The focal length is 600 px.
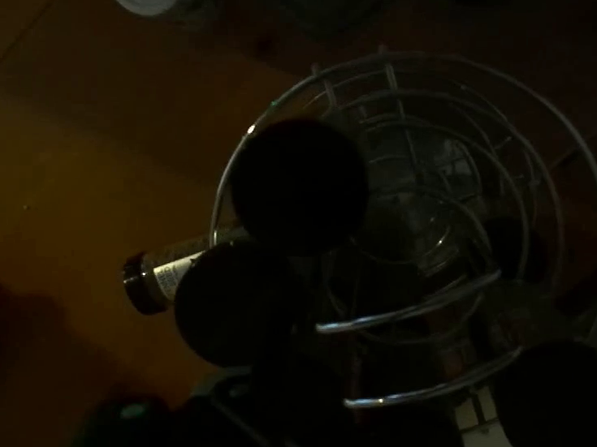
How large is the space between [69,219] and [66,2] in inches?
5.93

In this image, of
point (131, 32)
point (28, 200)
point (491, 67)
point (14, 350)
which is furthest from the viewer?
point (14, 350)

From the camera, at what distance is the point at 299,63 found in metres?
0.41

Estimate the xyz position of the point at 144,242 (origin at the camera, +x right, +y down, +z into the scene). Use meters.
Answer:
(-0.114, 0.015, 0.457)

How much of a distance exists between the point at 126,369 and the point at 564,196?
1.184 ft

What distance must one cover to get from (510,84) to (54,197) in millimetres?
335

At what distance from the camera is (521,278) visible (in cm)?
27.3

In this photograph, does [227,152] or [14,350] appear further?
[14,350]

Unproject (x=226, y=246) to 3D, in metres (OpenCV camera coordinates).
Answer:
(-0.025, 0.008, 0.212)

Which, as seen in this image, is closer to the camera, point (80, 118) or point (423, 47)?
point (423, 47)

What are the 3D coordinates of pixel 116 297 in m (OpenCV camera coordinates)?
(-0.139, 0.057, 0.470)

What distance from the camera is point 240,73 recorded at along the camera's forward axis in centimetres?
41.9

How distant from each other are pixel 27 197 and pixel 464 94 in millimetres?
322

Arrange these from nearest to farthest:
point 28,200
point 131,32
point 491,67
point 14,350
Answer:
point 491,67 → point 131,32 → point 28,200 → point 14,350

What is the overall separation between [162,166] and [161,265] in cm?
7.4

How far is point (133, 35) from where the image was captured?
42.2 cm

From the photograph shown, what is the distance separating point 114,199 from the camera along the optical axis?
45.1 centimetres

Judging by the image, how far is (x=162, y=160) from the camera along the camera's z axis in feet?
1.44

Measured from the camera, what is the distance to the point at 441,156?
1.265 feet

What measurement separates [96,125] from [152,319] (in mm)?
150

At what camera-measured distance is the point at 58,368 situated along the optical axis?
0.49 m

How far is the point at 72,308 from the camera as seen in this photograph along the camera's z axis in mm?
476

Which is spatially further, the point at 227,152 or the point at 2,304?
the point at 2,304
